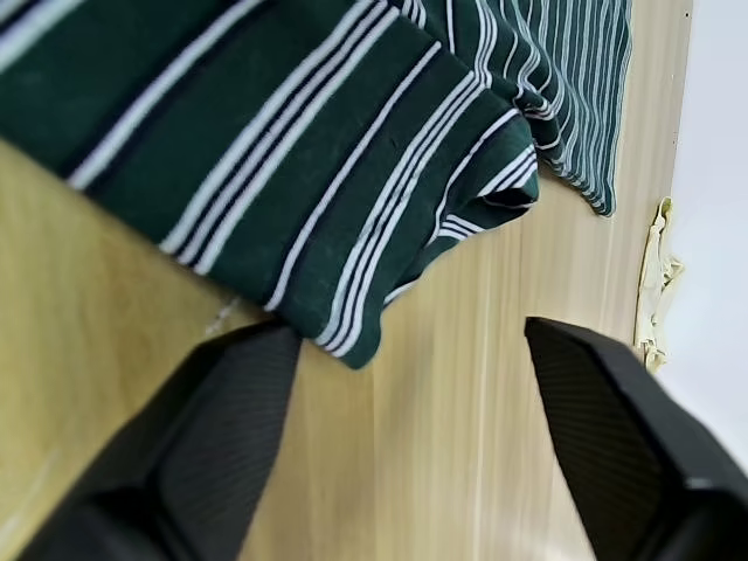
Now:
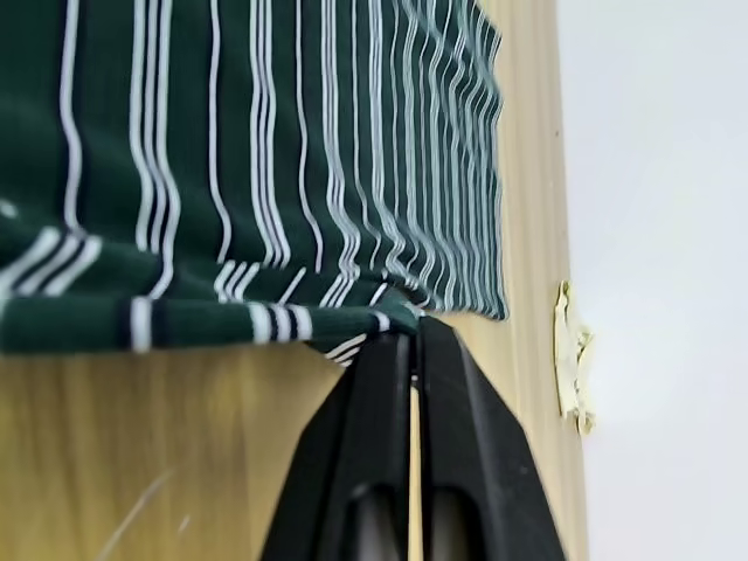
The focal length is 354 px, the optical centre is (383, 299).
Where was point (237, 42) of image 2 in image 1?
out of view
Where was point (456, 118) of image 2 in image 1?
out of view
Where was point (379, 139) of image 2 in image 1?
out of view
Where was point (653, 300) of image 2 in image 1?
out of view
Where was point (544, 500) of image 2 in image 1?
on the gripper
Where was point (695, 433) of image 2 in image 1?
out of view
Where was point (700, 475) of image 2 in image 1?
out of view
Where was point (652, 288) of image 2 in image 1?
out of view
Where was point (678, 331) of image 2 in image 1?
out of view
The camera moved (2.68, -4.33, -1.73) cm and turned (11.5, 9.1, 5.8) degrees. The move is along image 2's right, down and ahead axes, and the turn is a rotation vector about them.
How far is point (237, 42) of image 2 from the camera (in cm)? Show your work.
Match in image 1: out of view, so can't triangulate
Depth ~ 12.3 cm
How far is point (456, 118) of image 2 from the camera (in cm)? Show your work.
Match in image 1: out of view, so can't triangulate
Depth ~ 28.5 cm
